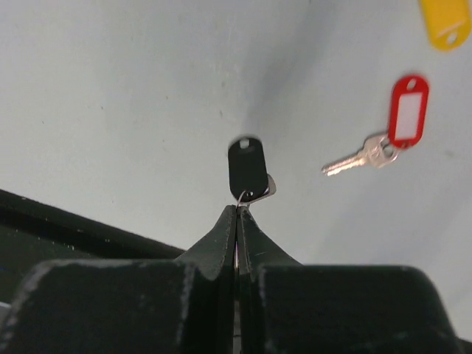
Toward the red key at x=410, y=92, the yellow key at x=446, y=16 must move in the image in this vertical direction: down.
For the yellow key at x=446, y=16 to be centred across the width of the image, it must move to the left.
For it to be horizontally centred in the picture, the red key at x=410, y=92 would have to travel to the left.
